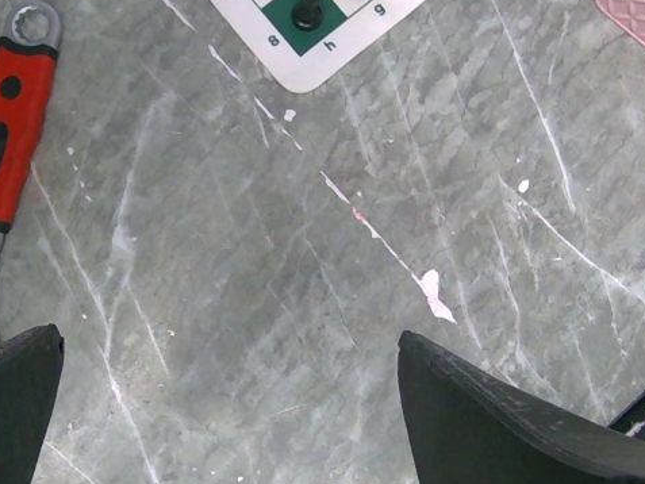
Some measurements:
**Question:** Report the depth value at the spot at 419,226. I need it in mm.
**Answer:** 348 millimetres from the camera.

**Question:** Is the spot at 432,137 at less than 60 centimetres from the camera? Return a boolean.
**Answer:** true

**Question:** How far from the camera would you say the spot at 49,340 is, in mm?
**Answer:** Approximately 135 millimetres.

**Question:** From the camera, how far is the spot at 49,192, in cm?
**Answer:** 32.0 centimetres.

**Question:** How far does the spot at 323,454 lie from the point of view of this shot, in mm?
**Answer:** It's 324 millimetres away.

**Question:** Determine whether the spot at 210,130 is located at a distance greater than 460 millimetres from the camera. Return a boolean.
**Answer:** false

